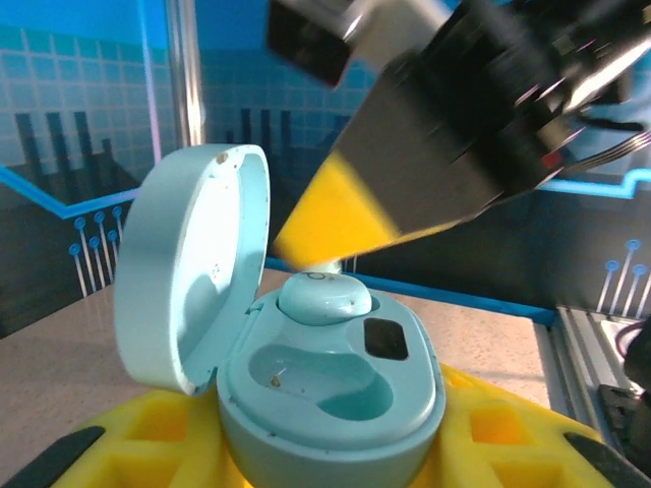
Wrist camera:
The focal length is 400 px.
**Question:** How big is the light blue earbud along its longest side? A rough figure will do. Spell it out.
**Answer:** twenty-one millimetres

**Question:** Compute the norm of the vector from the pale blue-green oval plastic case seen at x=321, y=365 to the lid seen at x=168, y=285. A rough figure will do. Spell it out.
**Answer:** thirty-four millimetres

